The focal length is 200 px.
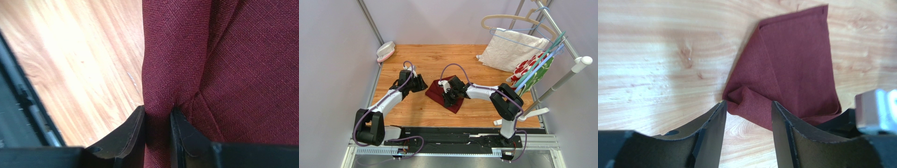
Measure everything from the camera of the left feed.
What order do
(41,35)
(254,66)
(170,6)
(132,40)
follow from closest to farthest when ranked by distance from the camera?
1. (170,6)
2. (254,66)
3. (132,40)
4. (41,35)

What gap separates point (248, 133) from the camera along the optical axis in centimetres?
13.6

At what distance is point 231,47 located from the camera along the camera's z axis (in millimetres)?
126

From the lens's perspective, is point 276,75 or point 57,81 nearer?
point 276,75

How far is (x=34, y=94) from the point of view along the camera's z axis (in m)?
0.24

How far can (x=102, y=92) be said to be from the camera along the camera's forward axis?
18.6 cm

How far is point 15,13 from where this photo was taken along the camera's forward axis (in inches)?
8.33

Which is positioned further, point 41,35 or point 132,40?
point 41,35

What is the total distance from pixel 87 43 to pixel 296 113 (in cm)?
16.5

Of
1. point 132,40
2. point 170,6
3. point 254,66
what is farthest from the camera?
point 132,40

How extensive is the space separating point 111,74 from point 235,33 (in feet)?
0.34

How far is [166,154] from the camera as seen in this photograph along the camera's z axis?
130 millimetres

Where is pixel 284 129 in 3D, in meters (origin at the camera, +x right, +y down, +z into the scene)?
(0.087, 0.030, 0.125)

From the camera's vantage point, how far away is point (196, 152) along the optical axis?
0.07 metres

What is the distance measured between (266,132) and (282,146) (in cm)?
11.4

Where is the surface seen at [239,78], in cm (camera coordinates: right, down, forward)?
(5.8, -0.4, 12.8)

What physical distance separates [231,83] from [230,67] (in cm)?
1.1

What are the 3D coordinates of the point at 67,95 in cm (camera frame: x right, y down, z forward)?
(-8.2, 1.2, 20.7)

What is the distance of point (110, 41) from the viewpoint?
6.65 inches

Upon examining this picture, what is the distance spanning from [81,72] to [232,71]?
0.432 ft

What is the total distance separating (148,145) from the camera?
0.13 m

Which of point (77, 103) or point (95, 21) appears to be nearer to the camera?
point (95, 21)

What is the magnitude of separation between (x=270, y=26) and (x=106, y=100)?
139mm
